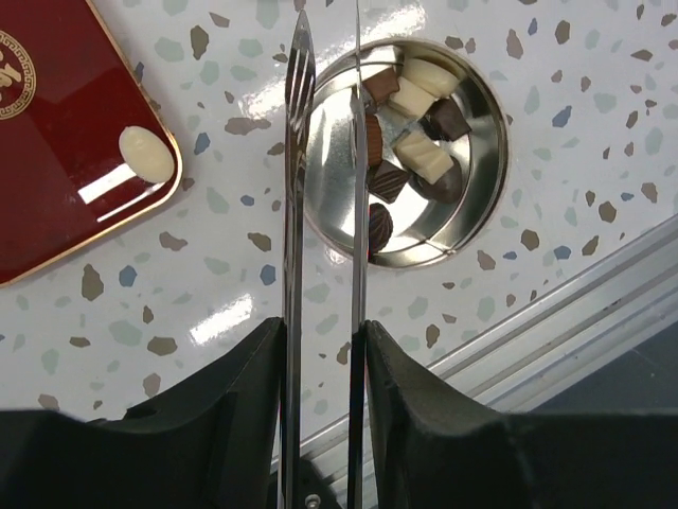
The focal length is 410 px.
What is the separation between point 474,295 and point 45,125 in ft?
1.084

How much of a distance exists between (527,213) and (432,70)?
5.56 inches

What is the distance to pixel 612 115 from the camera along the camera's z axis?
1.058 feet

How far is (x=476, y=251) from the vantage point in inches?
12.98

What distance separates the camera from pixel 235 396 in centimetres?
8.0

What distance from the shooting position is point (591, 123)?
1.054 ft

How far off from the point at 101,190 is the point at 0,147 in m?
0.064

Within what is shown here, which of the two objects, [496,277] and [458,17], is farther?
[496,277]

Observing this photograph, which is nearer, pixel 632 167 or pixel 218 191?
pixel 218 191

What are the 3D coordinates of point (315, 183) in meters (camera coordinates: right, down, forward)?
(-0.021, -0.051, 0.288)

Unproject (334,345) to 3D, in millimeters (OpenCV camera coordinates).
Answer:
(-9, 69, 329)

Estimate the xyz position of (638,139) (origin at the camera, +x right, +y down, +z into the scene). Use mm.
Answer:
(236, -96, 330)

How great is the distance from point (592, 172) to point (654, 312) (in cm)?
14.2

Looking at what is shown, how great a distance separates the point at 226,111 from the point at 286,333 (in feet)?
0.647

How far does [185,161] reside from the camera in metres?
0.285

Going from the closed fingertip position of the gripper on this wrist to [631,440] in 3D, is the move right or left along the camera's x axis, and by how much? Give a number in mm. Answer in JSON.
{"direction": "right", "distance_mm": 30}

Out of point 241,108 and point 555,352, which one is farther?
point 555,352

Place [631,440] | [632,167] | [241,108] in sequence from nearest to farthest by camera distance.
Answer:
[631,440], [241,108], [632,167]

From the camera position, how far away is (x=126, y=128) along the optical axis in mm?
260

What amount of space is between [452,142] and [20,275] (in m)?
0.304

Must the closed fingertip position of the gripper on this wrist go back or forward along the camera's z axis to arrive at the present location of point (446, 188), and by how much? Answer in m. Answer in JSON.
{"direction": "forward", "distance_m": 0.134}

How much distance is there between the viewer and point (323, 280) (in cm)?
31.7

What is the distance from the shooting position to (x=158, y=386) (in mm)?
315

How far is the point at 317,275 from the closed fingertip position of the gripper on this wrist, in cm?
16.8

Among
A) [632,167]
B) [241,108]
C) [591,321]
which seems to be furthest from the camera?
[591,321]

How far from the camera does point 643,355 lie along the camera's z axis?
0.368 m

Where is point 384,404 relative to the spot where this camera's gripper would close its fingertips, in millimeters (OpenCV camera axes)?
(16, 4, -68)
